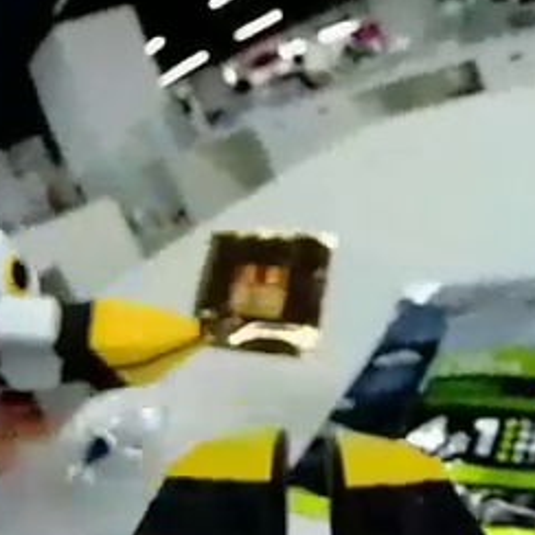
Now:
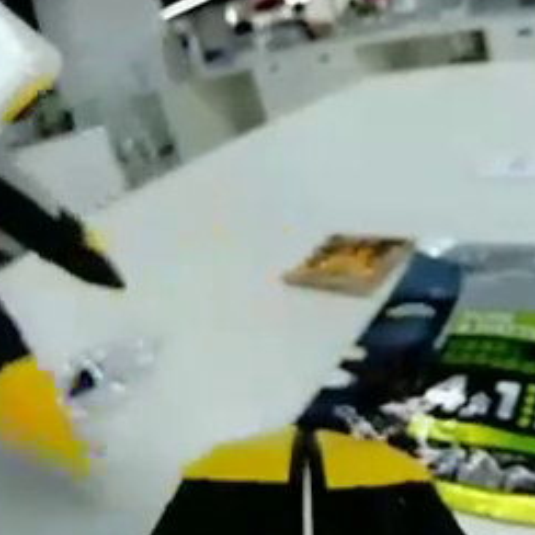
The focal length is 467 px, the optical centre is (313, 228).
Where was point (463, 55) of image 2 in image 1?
[459, 89]
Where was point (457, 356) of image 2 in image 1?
[438, 398]
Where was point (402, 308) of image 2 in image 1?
[388, 356]
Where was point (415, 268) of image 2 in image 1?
[401, 316]
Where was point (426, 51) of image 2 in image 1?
[422, 89]
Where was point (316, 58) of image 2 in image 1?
[316, 110]
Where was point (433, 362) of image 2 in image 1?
[416, 406]
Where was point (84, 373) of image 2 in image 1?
[99, 440]
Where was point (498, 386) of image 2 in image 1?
[477, 424]
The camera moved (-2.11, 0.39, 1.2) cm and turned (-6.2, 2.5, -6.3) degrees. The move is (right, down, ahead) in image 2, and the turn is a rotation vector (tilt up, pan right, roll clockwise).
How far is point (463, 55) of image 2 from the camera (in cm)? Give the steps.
Match in image 1: (459, 89)
Lens distortion: too large to triangulate
Estimated depth ≈ 210.6 cm
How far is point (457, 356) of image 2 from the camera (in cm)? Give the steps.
Match in image 1: (438, 398)
Lens distortion: too large to triangulate
Estimated depth ≈ 18.0 cm
